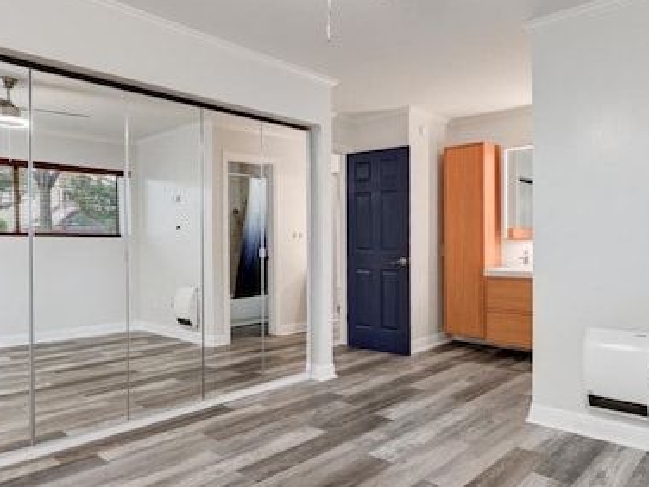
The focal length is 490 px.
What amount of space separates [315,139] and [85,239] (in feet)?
6.94

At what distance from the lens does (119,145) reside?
3238 millimetres

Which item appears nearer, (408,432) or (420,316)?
(408,432)

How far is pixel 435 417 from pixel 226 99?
2.72 meters

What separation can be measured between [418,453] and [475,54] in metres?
2.93

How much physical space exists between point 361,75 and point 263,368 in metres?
2.66

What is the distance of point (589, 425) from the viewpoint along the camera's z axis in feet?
9.90

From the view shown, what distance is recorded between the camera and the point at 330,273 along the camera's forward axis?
14.3ft

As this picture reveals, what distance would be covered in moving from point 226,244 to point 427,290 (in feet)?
8.45

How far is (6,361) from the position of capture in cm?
288

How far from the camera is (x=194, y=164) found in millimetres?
3596

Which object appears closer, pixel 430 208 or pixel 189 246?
pixel 189 246

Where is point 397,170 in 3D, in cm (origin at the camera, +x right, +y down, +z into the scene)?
(81, -80, 535)

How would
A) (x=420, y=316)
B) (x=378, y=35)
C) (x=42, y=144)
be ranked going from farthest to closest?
(x=420, y=316) > (x=378, y=35) > (x=42, y=144)

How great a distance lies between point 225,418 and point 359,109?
3531 millimetres

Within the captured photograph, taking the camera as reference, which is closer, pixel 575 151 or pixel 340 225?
pixel 575 151

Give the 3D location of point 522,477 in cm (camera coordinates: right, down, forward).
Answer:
(103, 122, 249)

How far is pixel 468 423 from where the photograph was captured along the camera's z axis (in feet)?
10.6

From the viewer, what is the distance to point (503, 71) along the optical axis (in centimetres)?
417

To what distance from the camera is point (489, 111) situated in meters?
5.45

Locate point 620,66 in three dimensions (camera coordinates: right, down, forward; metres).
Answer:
(1.80, -1.07, 2.93)

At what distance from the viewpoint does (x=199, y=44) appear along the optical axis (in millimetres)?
3457

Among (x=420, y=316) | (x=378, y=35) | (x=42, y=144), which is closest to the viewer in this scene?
(x=42, y=144)
